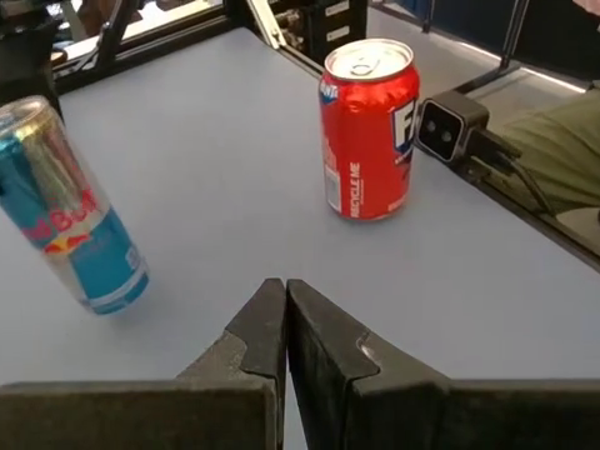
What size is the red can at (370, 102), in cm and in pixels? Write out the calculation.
Physical size: about 12.8 cm
Edges: (370, 39), (370, 219)
Size in the image = 219 - 39 = 180 px
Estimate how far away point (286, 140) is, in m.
0.419
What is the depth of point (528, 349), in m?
0.232
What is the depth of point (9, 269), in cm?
36.2
